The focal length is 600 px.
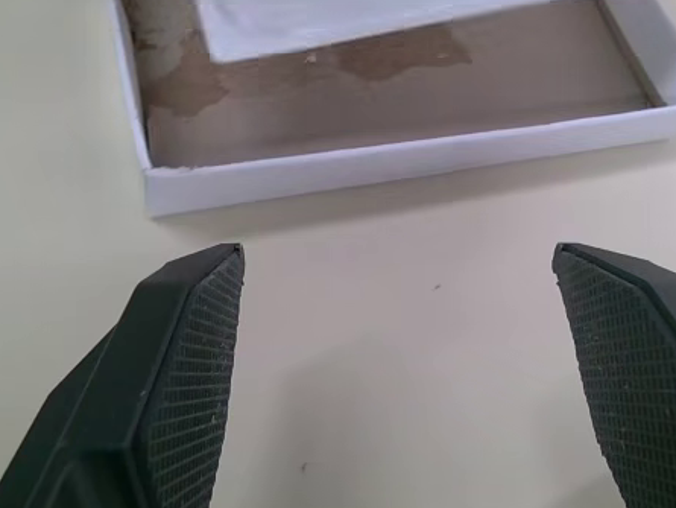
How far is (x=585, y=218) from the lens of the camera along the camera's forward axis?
0.180 m

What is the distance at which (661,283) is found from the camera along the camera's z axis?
0.246 feet

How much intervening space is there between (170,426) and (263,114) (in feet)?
0.382

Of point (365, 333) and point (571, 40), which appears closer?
point (365, 333)

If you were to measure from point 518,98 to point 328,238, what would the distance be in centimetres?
8.6

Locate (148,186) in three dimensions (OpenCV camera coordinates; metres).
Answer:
(-0.044, -0.016, 0.138)

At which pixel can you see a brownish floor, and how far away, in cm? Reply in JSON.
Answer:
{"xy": [400, 88], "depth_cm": 18.2}

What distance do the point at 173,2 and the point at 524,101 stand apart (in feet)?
0.375

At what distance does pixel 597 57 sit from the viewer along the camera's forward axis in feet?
0.692

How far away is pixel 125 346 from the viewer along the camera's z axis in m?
0.068

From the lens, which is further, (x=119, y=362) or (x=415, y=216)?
(x=415, y=216)

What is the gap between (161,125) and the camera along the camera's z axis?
0.158m

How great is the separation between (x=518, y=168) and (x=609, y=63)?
6.7 cm

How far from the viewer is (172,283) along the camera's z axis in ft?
0.253

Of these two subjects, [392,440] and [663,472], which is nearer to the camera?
[663,472]

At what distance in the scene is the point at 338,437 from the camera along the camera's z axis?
13.3 centimetres

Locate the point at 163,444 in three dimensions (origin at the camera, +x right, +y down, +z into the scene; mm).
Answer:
(-18, 20, 64)

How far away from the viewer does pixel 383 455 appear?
13.5 centimetres
